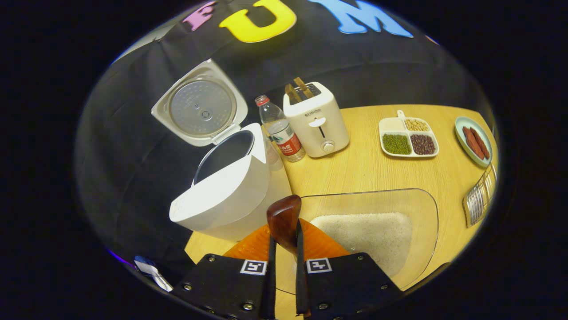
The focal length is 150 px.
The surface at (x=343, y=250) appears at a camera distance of 3 inches.
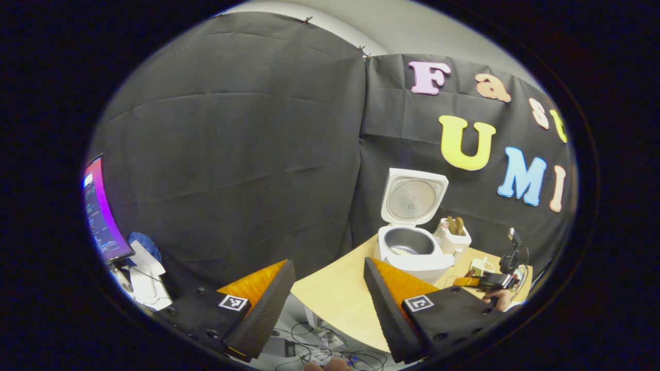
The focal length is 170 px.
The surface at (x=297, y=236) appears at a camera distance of 36 inches.
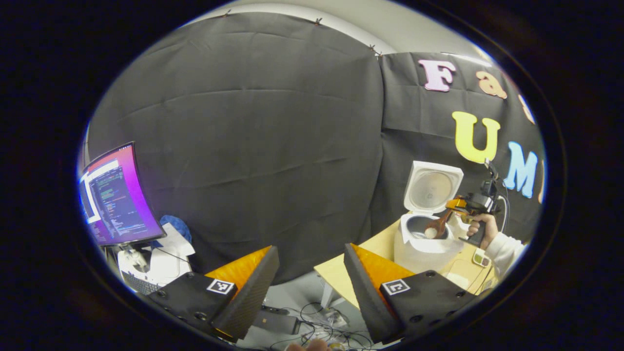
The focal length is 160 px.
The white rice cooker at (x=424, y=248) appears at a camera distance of 15 inches.
